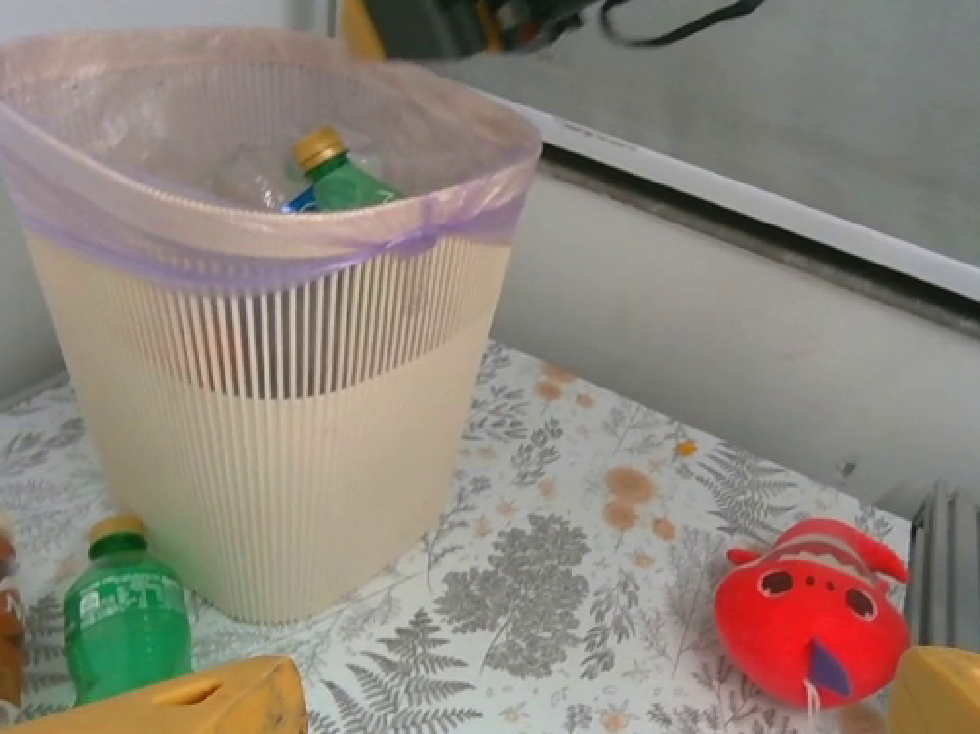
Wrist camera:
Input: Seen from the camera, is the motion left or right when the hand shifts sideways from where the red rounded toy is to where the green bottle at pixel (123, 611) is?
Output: left
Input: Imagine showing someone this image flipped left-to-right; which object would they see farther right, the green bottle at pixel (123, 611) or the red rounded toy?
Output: the green bottle
